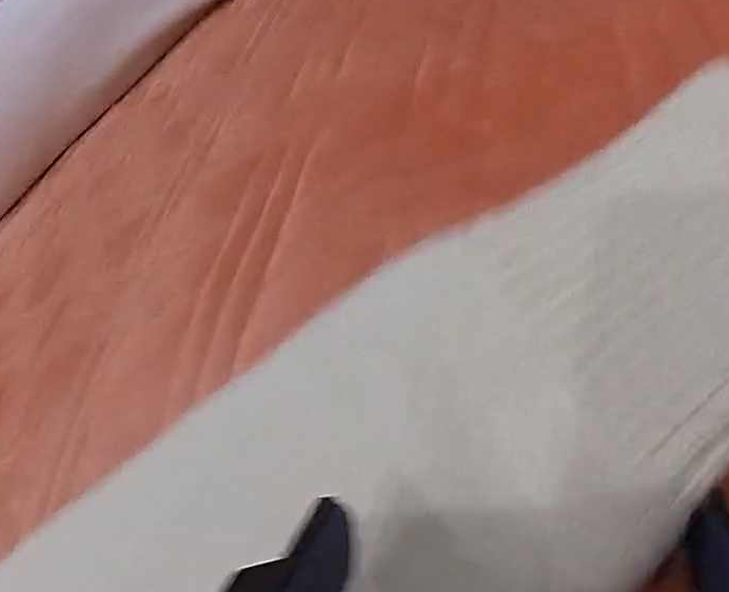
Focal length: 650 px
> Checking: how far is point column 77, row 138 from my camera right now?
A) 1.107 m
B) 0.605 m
B
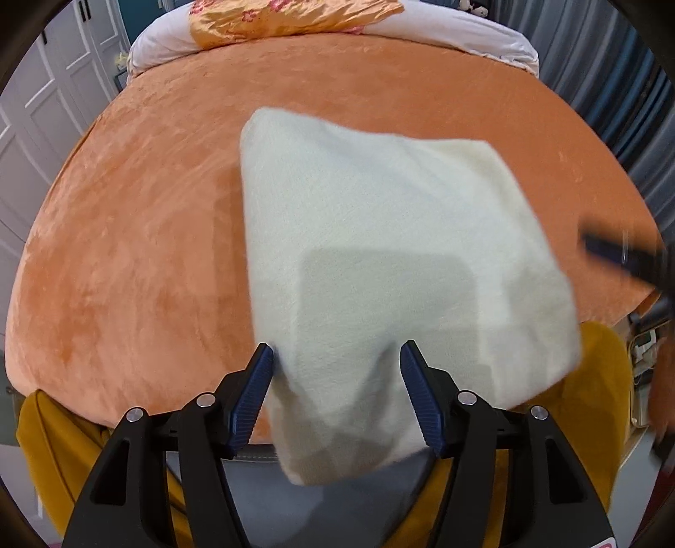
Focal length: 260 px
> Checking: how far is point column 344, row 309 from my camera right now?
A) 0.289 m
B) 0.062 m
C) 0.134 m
C
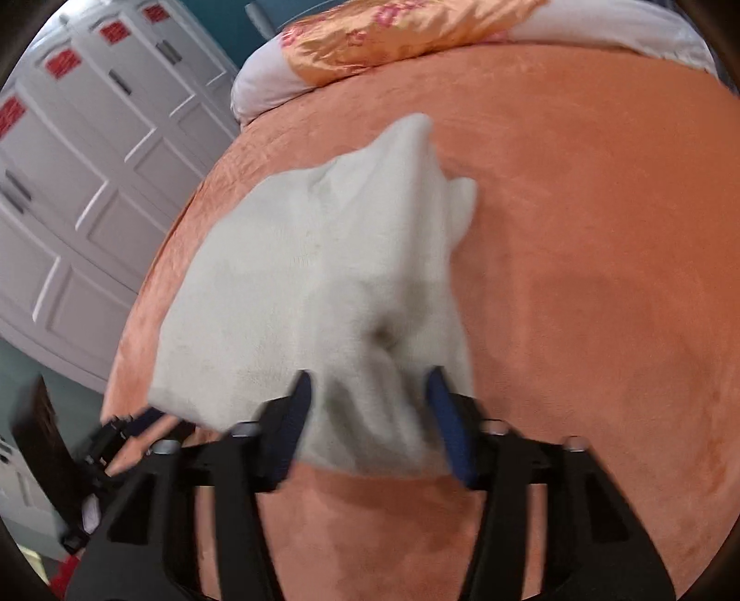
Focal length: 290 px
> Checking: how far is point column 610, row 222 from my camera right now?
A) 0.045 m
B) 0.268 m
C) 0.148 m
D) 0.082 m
C
